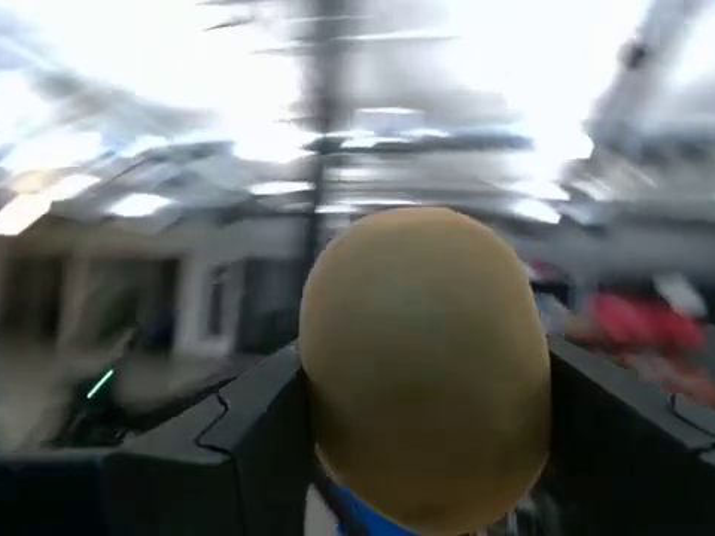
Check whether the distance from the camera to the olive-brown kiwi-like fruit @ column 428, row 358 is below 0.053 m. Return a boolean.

False

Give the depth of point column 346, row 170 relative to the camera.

4.30 m

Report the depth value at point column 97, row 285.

4.19 m

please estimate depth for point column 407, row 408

0.08 m

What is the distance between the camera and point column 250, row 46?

3.13 m

